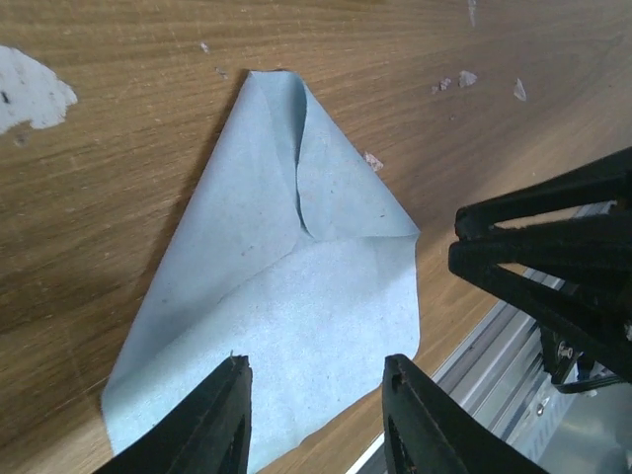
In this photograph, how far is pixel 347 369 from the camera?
164mm

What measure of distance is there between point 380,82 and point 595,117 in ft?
1.003

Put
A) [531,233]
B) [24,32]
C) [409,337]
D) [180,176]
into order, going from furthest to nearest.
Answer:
[409,337]
[531,233]
[180,176]
[24,32]

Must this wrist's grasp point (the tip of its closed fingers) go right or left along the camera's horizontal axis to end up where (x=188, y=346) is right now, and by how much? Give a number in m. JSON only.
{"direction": "left", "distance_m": 0.039}

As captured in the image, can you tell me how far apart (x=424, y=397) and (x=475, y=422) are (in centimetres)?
1.0

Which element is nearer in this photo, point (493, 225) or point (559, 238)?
point (559, 238)

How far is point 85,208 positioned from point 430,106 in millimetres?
156

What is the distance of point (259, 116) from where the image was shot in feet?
0.400

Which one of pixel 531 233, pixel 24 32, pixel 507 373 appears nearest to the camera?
pixel 24 32

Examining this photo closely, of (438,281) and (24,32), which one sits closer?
(24,32)

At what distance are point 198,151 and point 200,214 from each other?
19mm

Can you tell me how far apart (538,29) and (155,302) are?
296mm

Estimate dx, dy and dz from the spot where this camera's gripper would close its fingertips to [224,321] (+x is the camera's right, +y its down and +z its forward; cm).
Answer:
(-3.0, -0.8, 3.0)

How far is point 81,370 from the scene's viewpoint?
99mm

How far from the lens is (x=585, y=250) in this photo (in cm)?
12.1

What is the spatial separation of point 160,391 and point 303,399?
0.189ft

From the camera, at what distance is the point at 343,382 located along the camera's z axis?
0.534ft

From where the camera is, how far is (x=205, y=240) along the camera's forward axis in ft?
0.389

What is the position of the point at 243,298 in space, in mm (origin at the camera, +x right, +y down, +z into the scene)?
(-24, 19, 129)

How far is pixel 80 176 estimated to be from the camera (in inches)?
3.77

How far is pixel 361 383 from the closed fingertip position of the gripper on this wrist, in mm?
83

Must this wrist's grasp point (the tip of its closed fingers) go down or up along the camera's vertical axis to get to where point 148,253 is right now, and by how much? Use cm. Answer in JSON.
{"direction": "up", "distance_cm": 3.1}

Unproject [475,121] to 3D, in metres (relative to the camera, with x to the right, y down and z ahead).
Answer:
(0.090, -0.067, 0.216)

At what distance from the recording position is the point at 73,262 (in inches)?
3.79

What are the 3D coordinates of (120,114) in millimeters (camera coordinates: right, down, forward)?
(-51, -33, 100)

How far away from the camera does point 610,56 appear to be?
1.212 ft

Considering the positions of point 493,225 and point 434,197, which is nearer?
point 493,225
